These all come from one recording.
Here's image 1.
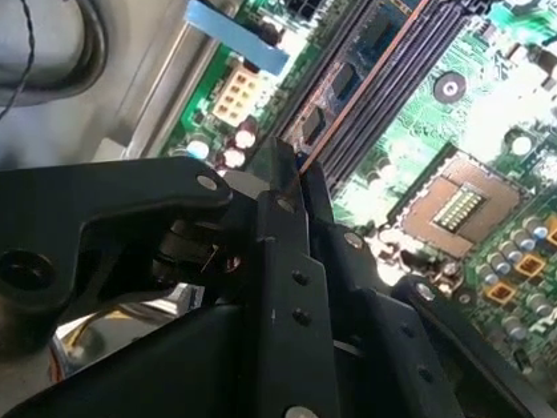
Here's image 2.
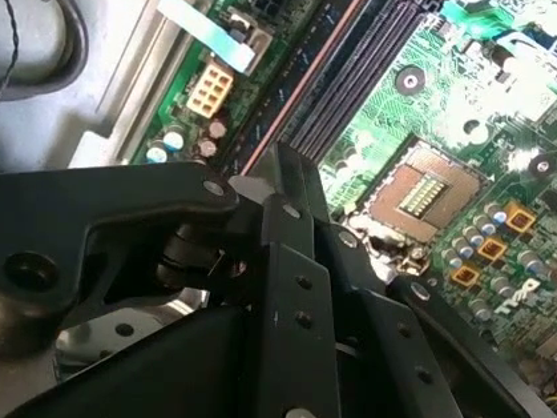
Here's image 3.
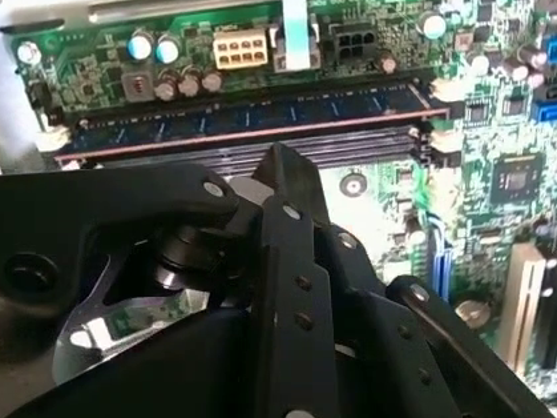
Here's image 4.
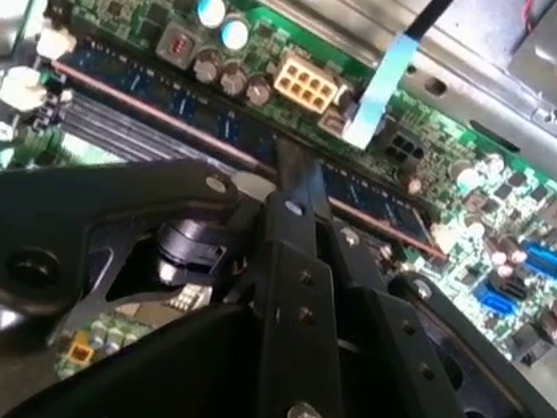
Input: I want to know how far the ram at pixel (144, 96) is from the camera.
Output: 146 mm, roughly.
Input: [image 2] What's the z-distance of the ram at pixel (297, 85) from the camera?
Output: Approximately 171 mm.
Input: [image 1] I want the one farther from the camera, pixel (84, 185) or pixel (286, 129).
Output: Pixel (286, 129) sits farther back.
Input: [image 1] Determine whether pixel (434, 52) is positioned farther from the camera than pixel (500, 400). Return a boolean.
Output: True
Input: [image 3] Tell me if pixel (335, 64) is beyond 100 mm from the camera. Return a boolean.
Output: True
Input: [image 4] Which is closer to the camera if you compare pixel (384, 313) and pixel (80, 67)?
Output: pixel (384, 313)
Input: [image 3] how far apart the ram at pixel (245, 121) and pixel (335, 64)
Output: Close to 44 mm.
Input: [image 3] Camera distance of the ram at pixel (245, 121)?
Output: Its depth is about 184 mm.
